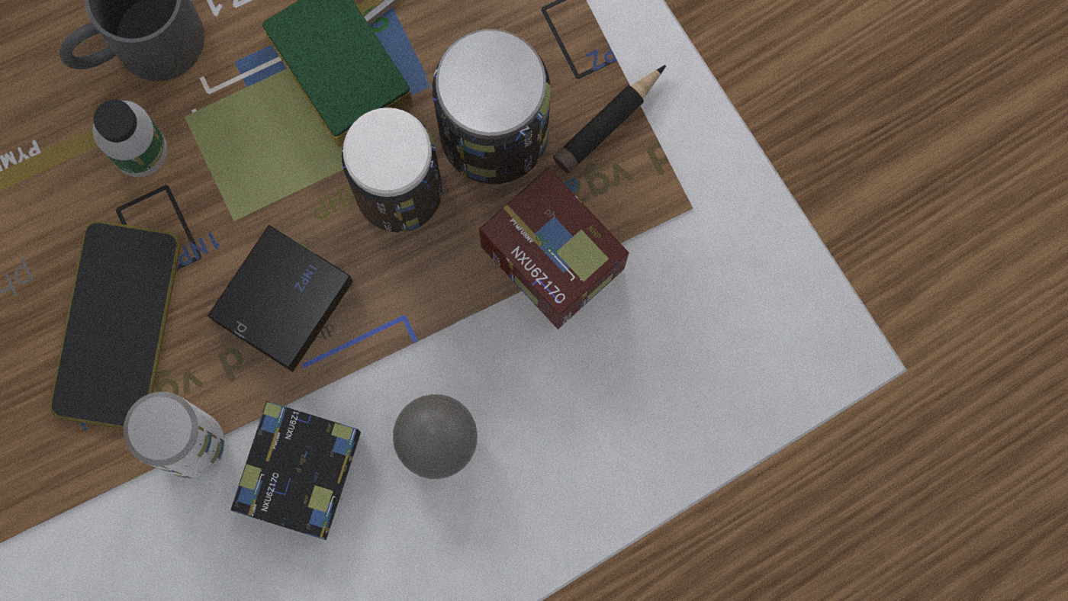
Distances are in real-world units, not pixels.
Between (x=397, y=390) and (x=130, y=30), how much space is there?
1.187 feet

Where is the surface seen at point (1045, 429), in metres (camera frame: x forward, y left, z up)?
(2.334, -0.608, -0.154)

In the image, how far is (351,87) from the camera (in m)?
1.528

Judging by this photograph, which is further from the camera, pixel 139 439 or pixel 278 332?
pixel 278 332

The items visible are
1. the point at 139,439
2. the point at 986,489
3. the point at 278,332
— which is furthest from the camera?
the point at 986,489

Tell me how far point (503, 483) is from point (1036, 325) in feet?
3.433

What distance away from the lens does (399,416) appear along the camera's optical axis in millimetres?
1486

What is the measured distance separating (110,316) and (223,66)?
0.219 m

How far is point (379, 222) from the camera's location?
1517 mm

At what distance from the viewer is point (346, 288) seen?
60.46 inches

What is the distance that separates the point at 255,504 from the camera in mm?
1489

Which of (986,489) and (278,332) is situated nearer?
(278,332)

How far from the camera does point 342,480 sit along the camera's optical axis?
1.496m

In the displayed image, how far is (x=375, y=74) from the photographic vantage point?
1.530 metres

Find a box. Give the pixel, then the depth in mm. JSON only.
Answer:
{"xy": [281, 297], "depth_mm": 1514}

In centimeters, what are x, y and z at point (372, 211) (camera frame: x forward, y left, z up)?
(148.3, 12.2, 6.7)

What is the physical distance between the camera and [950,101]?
239.7cm

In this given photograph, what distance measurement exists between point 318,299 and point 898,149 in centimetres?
108.0
